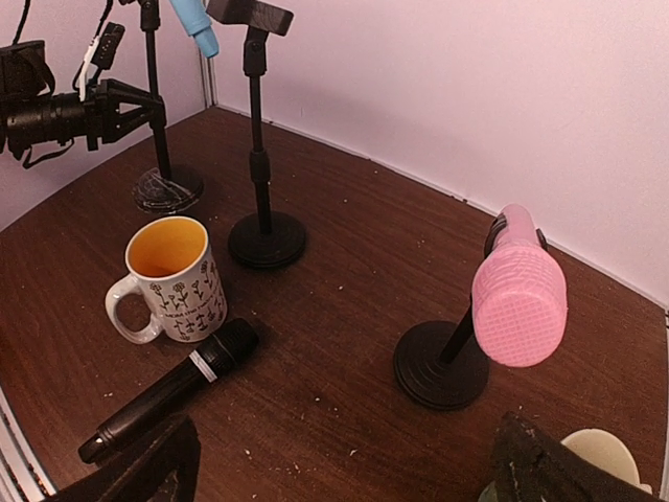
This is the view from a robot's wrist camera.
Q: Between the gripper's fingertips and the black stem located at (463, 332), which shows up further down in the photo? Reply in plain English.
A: In the photo, the gripper's fingertips appear further down.
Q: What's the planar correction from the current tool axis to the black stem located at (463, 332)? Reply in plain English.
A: The sideways and vertical offset from the gripper's axis to the black stem located at (463, 332) is 4.5 in to the right and 4.3 in down.
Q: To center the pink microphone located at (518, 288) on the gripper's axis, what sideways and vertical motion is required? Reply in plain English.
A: Lining the jaws up with the pink microphone located at (518, 288) requires a translation of 2.5 in to the right and 1.0 in up.
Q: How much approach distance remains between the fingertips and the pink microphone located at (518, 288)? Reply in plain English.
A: Only counting the approach direction, the pink microphone located at (518, 288) is forward of the fingertip plane by 1.6 in.
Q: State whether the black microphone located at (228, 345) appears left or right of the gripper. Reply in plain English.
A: The black microphone located at (228, 345) lies to the gripper's left.
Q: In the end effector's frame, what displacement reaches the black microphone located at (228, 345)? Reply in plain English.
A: The fingertips will meet the black microphone located at (228, 345) after a gripper-frame move of 4.5 in to the left, 5.3 in down and 8.0 in forward.
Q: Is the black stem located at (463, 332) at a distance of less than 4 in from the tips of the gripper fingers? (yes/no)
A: No.
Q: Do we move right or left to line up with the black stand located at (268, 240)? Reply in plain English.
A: Measured against the claw, the black stand located at (268, 240) lies left.
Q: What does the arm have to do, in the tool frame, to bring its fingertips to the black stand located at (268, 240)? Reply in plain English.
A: The fingertips will meet the black stand located at (268, 240) after a gripper-frame move of 4.0 in to the left, 3.7 in down and 14.9 in forward.
